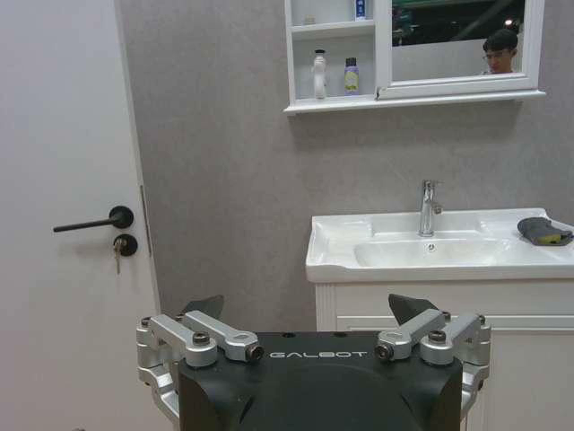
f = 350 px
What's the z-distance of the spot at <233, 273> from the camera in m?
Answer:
The depth is 1.40 m.
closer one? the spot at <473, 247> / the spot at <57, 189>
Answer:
That would be the spot at <57, 189>.
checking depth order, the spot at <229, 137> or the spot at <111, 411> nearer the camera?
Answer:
That would be the spot at <111, 411>.
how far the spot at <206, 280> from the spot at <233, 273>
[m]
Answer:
Around 0.12 m.
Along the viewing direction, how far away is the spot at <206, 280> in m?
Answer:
It's roughly 1.42 m from the lens.
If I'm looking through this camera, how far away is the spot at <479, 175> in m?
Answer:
Close to 1.23 m.
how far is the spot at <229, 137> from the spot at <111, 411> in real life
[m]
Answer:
0.92 m or so.
